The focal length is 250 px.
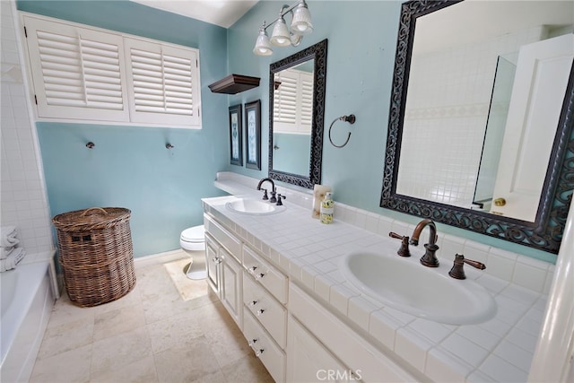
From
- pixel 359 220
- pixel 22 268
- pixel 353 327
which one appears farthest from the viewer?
pixel 22 268

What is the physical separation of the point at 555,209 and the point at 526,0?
2.24 feet

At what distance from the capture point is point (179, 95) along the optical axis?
2.45 metres

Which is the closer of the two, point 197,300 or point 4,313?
point 4,313

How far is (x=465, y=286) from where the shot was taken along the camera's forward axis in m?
0.85

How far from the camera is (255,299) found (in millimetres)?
1343

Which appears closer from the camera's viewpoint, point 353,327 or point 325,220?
point 353,327

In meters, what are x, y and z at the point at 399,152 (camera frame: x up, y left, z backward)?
(0.18, -0.53, -1.21)

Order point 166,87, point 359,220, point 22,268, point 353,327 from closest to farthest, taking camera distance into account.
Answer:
1. point 353,327
2. point 359,220
3. point 22,268
4. point 166,87

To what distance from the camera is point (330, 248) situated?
1.14 m

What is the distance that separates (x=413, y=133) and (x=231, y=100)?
2.05m

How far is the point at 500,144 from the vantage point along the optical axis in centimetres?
90

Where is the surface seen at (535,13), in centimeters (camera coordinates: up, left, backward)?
(57, -80, -81)

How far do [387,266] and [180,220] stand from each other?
2.25 metres

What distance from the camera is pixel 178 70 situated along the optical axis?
241 cm

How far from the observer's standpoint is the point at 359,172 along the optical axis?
4.61ft

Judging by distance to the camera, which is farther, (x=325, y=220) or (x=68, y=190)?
(x=68, y=190)

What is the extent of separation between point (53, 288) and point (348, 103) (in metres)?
2.59

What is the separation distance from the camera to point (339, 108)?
58.1 inches

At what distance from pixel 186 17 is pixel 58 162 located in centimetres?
171

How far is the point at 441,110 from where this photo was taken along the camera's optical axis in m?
1.05

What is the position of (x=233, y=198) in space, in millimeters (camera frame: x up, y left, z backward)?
(-58, 430, -2045)

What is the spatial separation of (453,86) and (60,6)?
270 centimetres
